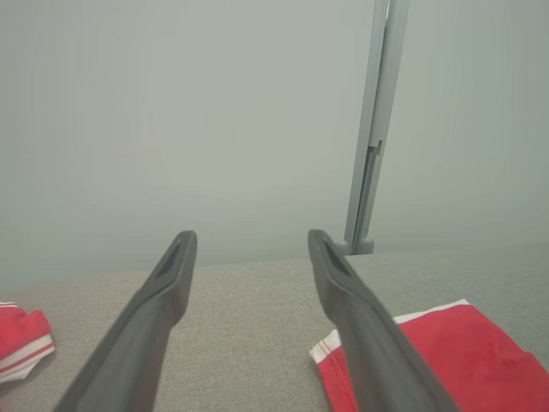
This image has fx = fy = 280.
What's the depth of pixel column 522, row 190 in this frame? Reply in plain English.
Relative to the camera, pixel column 522, row 190 sits at a depth of 81.7cm.
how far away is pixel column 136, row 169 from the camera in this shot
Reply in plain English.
The range from the camera to pixel column 136, row 169 is 59.2cm.
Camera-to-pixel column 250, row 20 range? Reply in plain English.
The depth of pixel column 250, row 20 is 54.5cm.
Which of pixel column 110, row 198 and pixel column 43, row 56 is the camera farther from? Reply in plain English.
Ranking pixel column 110, row 198 and pixel column 43, row 56 by depth, the farther comes out as pixel column 110, row 198.
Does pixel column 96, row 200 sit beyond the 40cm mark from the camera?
yes
